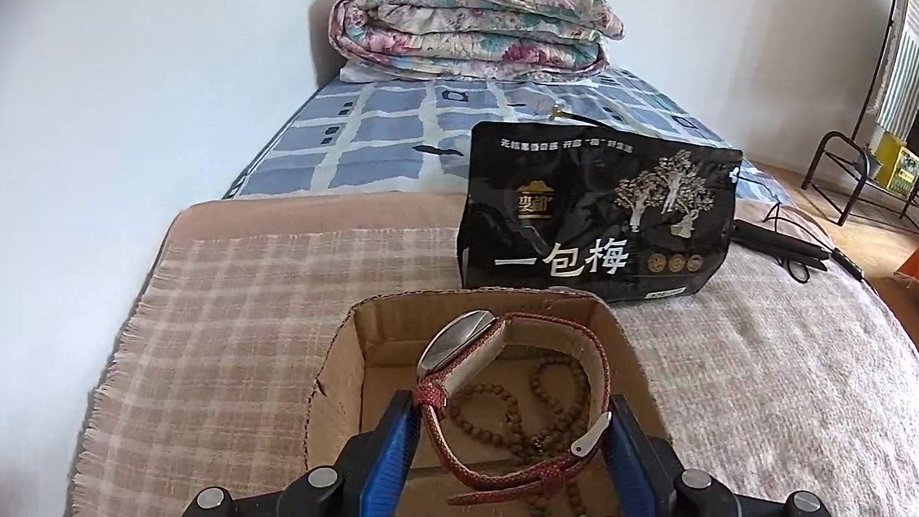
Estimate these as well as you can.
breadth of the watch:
5.4 cm
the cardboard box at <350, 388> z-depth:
22.6 cm
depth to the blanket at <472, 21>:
79.6 cm
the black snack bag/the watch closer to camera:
the watch
